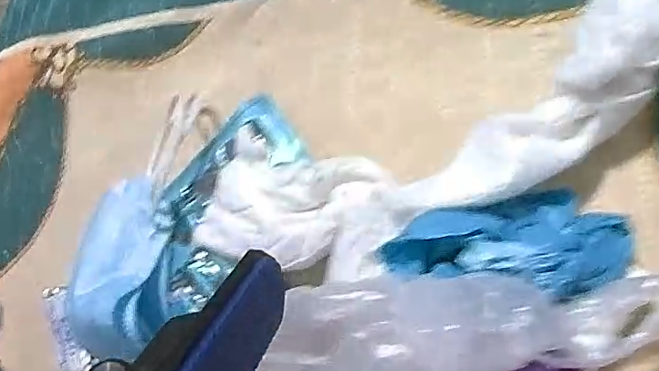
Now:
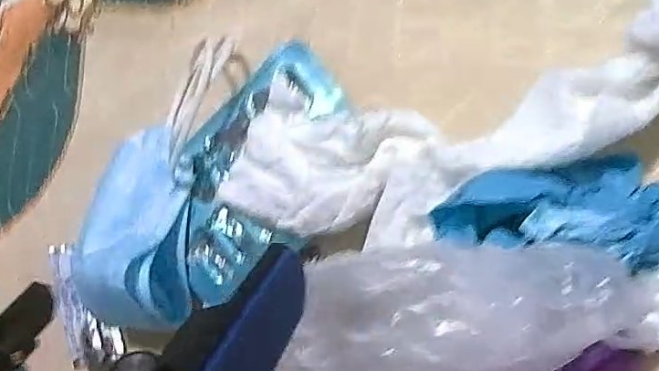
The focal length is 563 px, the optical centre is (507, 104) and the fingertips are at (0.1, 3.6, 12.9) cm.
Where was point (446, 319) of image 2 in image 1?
[386, 344]
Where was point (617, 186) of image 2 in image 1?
[551, 220]
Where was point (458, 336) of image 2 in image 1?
[397, 359]
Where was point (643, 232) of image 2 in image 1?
[573, 261]
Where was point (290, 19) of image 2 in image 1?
[254, 74]
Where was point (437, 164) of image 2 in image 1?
[387, 205]
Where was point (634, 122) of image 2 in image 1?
[564, 160]
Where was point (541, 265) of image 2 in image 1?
[469, 294]
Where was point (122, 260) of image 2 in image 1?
[110, 300]
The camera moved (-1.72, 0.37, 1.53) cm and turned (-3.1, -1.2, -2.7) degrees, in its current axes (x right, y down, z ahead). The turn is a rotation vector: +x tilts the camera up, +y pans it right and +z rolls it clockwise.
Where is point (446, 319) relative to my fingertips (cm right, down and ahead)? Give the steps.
Same point in image 1: (386, 344)
Lens distortion: too large to triangulate
Depth by eye ≈ 12.7 cm
Right of the camera ≈ -1.5 cm
Down from the camera ≈ 5.1 cm
From the fingertips = (right, down, depth) - fingertips = (-1.5, 5.1, 12.7) - (0.1, 3.6, 12.9) = (-1.6, 1.5, -0.2) cm
Between the fingers? maybe
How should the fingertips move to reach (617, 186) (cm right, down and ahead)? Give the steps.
Same point in image 1: (551, 220)
Lens distortion: small
With the camera's turn undone = (551, 220) rotated by (3.1, 1.2, 2.7) degrees = (558, 191)
Parallax in x = 558 - 617 = -59 px
Pixels from centre = 558 - 507 = 51 px
Depth = (focal length * move right - pixels from centre * move ahead) / parallax = (563 * (-1.72) - 51 * 1.53) / (-59) = (-968.36 - 78.03) / (-59) = -1046.39 / (-59) = 17.7 cm
Right of the camera = (x - centre x) * depth / focal length = (617 - 507) * 17.7 / 563 = 3.5 cm
Down from the camera = (y - centre y) * depth / focal length = (186 - 104) * 17.7 / 563 = 2.6 cm
From the fingertips = (right, down, depth) - fingertips = (3.5, 2.6, 17.7) - (0.1, 3.6, 12.9) = (3.4, -1.0, 4.8) cm
Between the fingers? no
